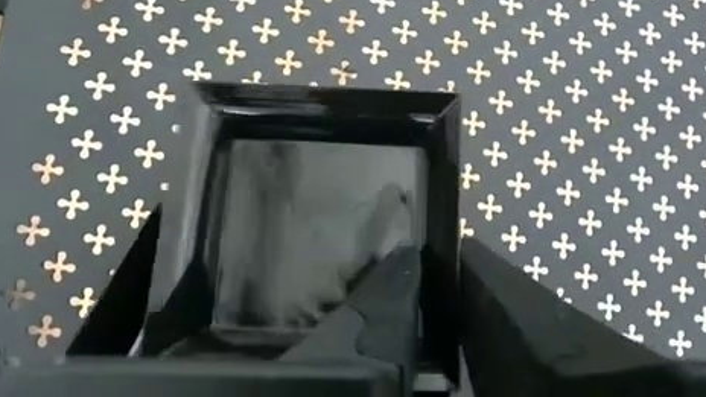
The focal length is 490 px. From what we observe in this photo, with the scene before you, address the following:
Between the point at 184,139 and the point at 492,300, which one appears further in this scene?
the point at 184,139

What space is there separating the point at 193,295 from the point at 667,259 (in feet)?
0.44

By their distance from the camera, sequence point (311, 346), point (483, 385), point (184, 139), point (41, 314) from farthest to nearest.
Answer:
1. point (41, 314)
2. point (184, 139)
3. point (483, 385)
4. point (311, 346)

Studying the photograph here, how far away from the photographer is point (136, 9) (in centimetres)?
13.5

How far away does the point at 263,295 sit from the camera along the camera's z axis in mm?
109

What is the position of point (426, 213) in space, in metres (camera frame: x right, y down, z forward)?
(0.016, 0.003, 0.109)

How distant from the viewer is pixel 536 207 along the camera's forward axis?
0.14 meters

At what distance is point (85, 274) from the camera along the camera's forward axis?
0.13m

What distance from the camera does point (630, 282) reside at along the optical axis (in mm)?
144

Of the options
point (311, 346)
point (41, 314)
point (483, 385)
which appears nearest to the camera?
point (311, 346)

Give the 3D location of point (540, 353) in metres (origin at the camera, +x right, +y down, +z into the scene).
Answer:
(0.023, 0.019, 0.060)

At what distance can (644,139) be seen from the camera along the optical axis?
14.7 cm

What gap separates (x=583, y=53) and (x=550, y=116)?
0.02 meters

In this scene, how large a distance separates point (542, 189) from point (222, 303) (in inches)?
3.72

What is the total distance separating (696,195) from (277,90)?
13.2 cm

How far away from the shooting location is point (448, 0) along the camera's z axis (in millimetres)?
145

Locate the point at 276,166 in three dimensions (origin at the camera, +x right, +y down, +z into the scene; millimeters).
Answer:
(-17, -7, 113)

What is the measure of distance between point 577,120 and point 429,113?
66mm

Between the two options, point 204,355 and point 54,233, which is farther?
point 54,233

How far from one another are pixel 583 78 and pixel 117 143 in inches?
5.35

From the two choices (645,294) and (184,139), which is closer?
(184,139)

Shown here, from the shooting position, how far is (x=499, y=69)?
145 millimetres

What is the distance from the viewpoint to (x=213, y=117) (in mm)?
111
